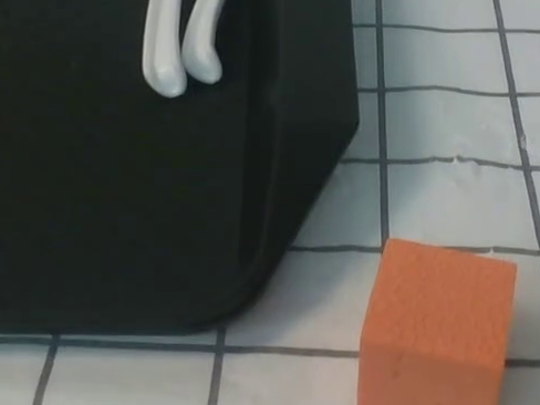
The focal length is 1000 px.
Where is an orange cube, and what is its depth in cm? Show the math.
Location: (436, 340)
Opposite edges: (362, 330), (506, 357)
Apparent span = √((506 − 362)² + (357 − 330)²) = 147 px
Actual span ≈ 3.3 cm
Depth = focal length × actual span ÷ apparent span = 1000 × 3.3 ÷ 147 = 22.4 cm
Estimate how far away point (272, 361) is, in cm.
27.7
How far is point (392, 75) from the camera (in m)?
0.36
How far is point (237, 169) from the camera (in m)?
0.33
